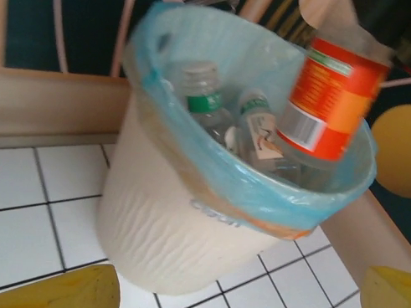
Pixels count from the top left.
### Say whether the arm needs to shift left or right to align with the orange-labelled bottle located at (x=333, y=96).
right

### is it lined up with the light blue bag located at (x=245, y=197) within 0.03 m or not
no

### how much further does the gripper need to advance to be level with the orange-labelled bottle located at (x=333, y=96)
approx. 0.152 m

